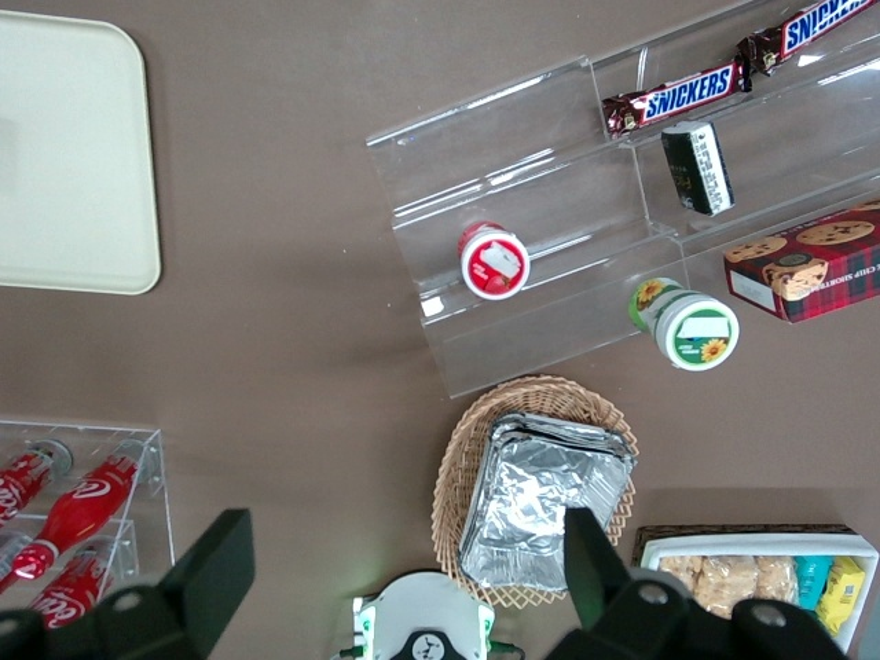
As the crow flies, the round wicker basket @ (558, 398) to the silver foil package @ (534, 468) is 0.091 meters.
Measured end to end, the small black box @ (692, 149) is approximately 0.075 meters.
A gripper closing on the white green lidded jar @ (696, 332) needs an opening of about 0.047 meters.
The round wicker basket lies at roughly 0.619 meters from the camera.
